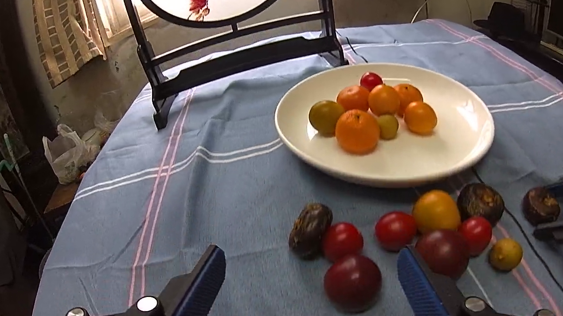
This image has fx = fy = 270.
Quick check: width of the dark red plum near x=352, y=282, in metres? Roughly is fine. 0.04 m or so.
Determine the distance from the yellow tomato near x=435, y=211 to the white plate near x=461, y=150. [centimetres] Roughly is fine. Roughly 11 cm in a straight line.
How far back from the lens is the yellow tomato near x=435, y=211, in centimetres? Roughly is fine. The yellow tomato near x=435, y=211 sits about 19 cm away.
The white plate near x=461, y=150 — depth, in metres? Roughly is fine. Looks like 0.26 m.
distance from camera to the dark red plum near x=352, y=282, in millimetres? Approximately 155 mm.
